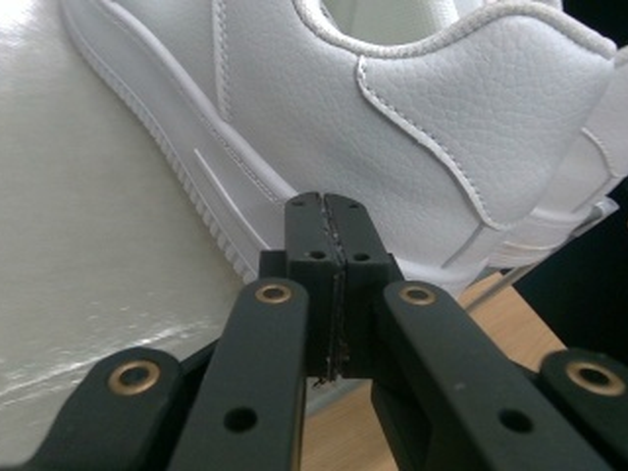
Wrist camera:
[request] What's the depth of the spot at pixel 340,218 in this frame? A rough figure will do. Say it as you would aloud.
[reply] one hundred four millimetres
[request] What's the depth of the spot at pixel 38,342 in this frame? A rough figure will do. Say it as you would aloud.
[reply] two hundred seventy-two millimetres
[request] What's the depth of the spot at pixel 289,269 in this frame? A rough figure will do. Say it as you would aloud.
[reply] eighty-six millimetres
